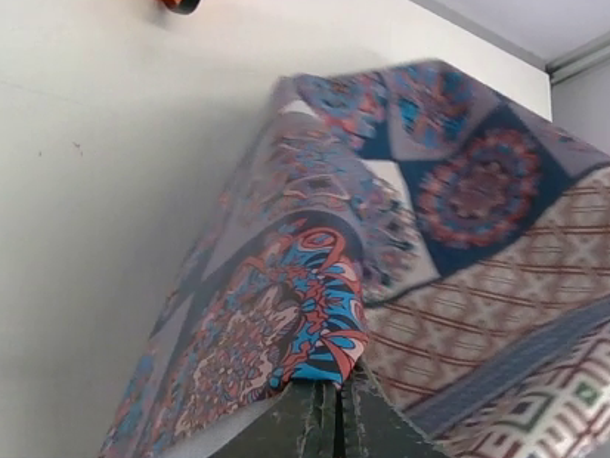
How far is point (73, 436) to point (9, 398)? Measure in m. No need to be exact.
0.05 m.
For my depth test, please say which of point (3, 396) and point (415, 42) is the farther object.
Point (415, 42).
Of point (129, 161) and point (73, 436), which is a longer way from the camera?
Point (129, 161).
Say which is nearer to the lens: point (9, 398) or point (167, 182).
Point (9, 398).
